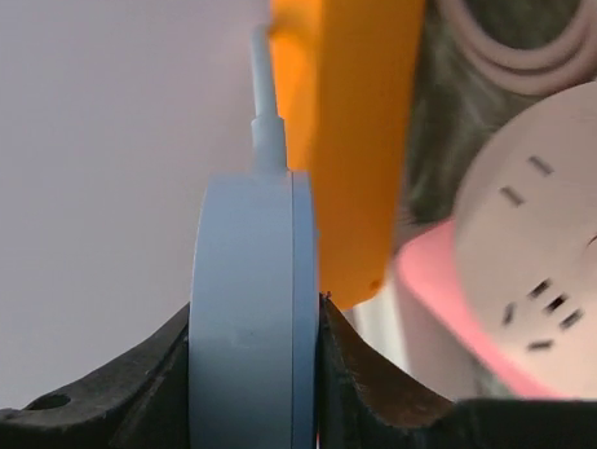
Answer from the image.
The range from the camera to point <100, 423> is 6.6 cm.
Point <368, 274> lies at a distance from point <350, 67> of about 9.9 cm.
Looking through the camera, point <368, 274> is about 24.4 cm away.
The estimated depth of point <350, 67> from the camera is 19.1 cm.
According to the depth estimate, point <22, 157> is 25.3 cm from the camera.
